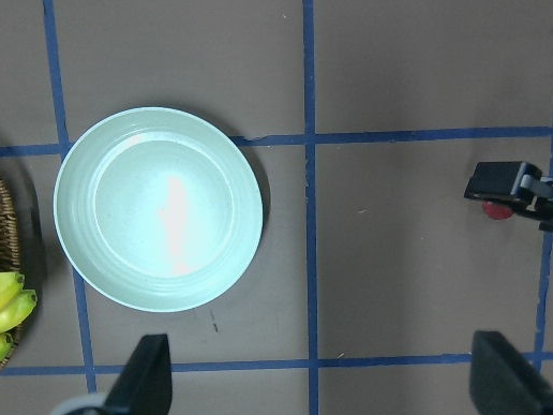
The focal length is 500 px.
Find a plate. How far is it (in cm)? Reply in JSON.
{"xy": [160, 210], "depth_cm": 49.2}
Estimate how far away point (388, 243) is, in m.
0.506
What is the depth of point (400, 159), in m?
0.488
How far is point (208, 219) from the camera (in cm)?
49.4
